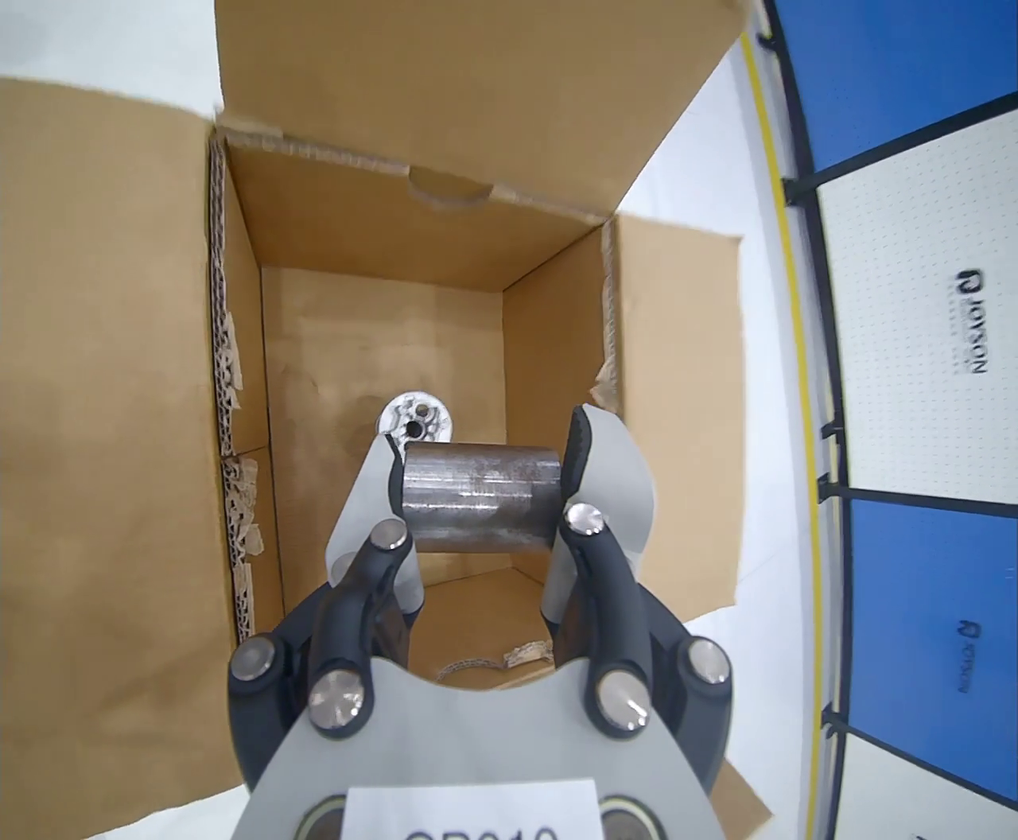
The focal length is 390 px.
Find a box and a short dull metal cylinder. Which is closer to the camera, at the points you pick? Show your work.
Box: at (357, 239), depth: about 26.7 cm
Short dull metal cylinder: at (476, 498), depth: about 10.9 cm
Compare the depths: 10.9 < 26.7
Answer: short dull metal cylinder
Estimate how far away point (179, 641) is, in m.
0.153
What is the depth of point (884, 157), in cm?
137.8
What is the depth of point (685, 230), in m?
0.274
